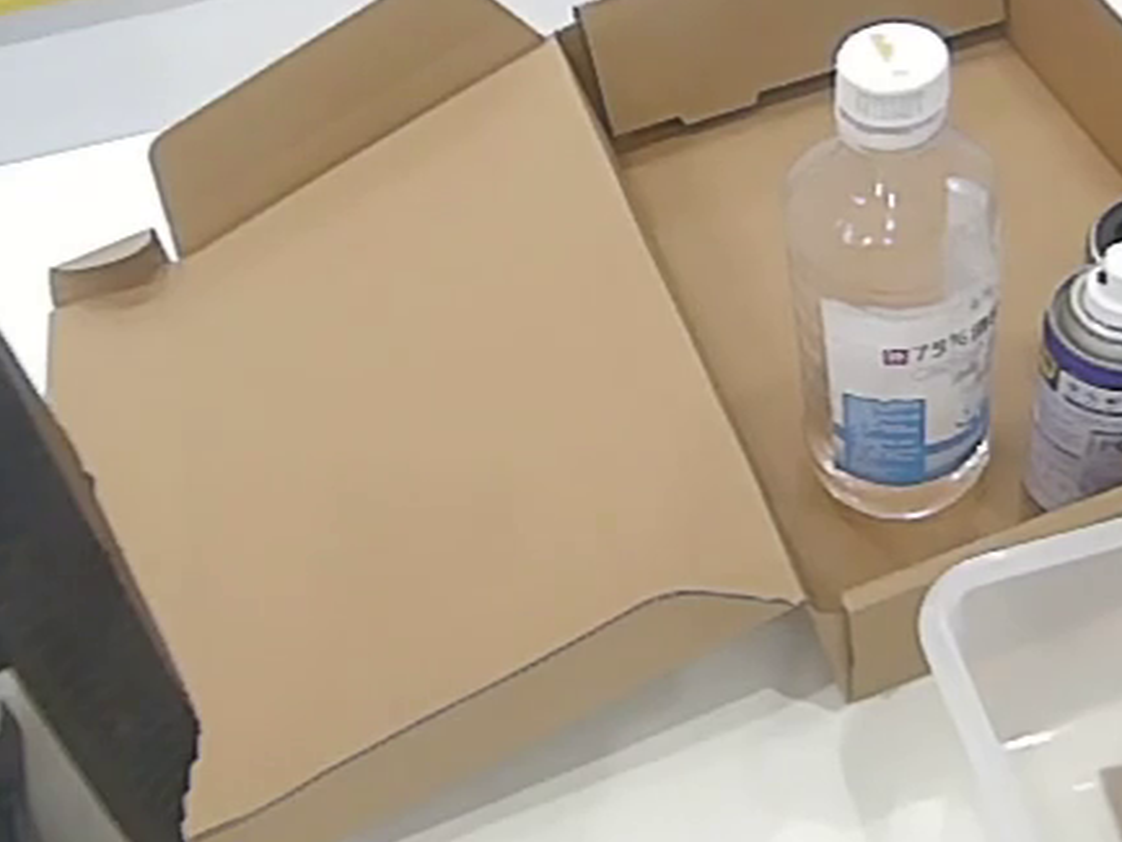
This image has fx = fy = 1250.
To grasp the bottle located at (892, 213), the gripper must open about 2.4 in.
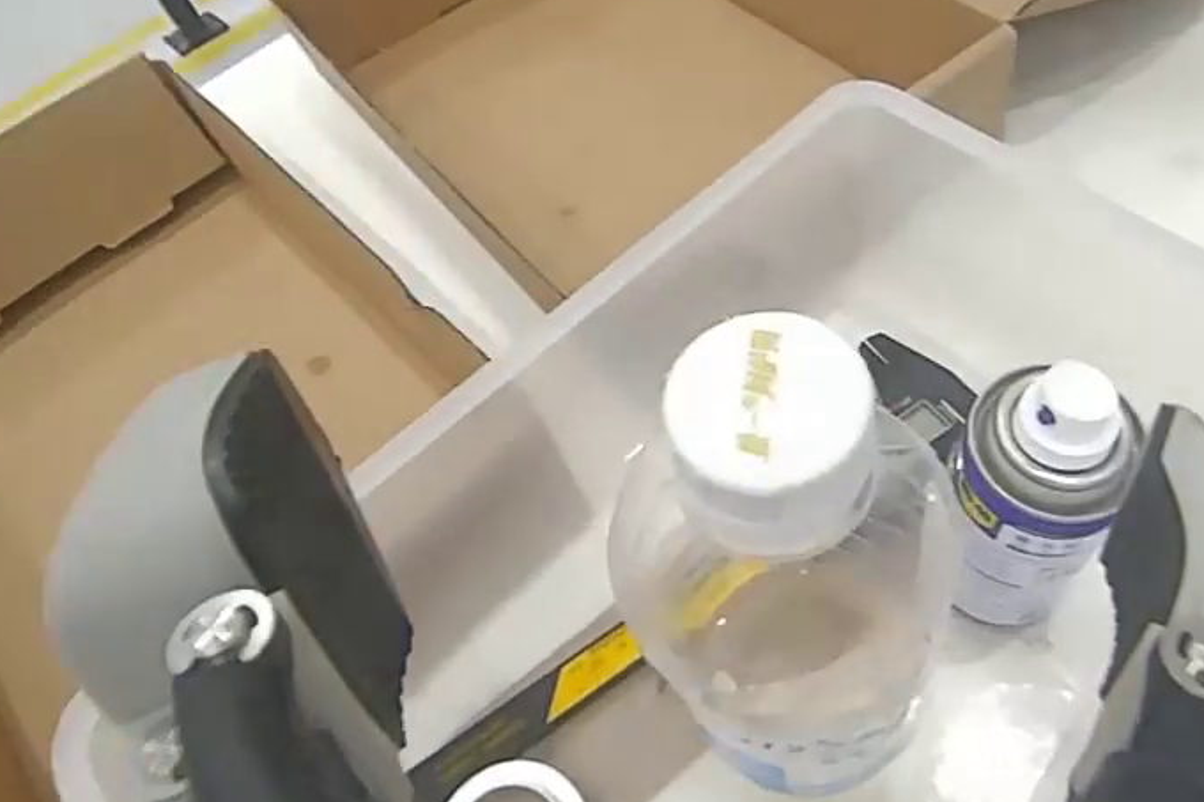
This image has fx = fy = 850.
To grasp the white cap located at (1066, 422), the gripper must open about 0.9 in.
